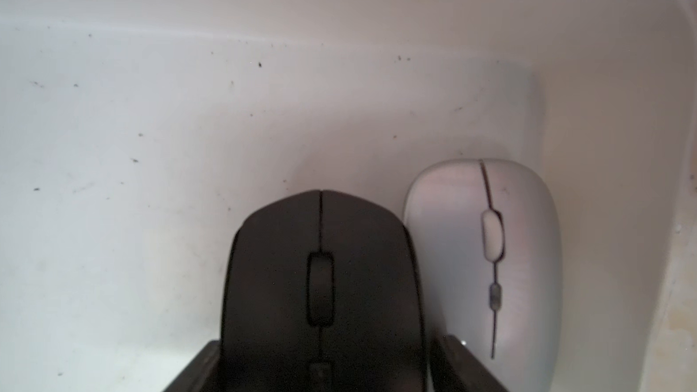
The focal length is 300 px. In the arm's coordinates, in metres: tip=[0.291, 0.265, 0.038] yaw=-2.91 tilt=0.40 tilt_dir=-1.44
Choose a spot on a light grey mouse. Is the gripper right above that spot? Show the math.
Light grey mouse: at (485, 262)
Spot straight below the gripper: (328, 363)
Offset right in the image ≈ 0.051 m
Offset up in the image ≈ 0.030 m
Image right, in the arm's axes = (cos(yaw), sin(yaw)) = (cos(-2.91), sin(-2.91)) = (-0.973, -0.230)
Image up, in the arm's axes = (-sin(yaw), cos(yaw)) = (0.230, -0.973)
Move = offset right · image right + offset up · image up = 0.051 · (-0.973, -0.230) + 0.030 · (0.230, -0.973) = (-0.043, -0.041) m
Goal = tip + move = (0.291, 0.265) + (-0.043, -0.041) = (0.248, 0.224) m
Length of the move = √((-0.043)² + (-0.041)²) = 0.059 m
Lined up (within 0.02 m)? 0.059 ≥ 0.02, so no
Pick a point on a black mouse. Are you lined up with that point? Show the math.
Black mouse: at (322, 299)
Spot straight below the gripper: (328, 363)
Offset right in the image ≈ -0.003 m
Offset up in the image ≈ 0.026 m
Image right, in the arm's axes = (cos(yaw), sin(yaw)) = (cos(-2.91), sin(-2.91)) = (-0.973, -0.230)
Image up, in the arm's axes = (-sin(yaw), cos(yaw)) = (0.230, -0.973)
Move = offset right · image right + offset up · image up = -0.003 · (-0.973, -0.230) + 0.026 · (0.230, -0.973) = (0.009, -0.025) m
Goal = tip + move = (0.291, 0.265) + (0.009, -0.025) = (0.300, 0.240) m
Length of the move = √(0.009² + (-0.025)²) = 0.027 m
Lined up (within 0.02 m)? 0.027 ≥ 0.02, so no
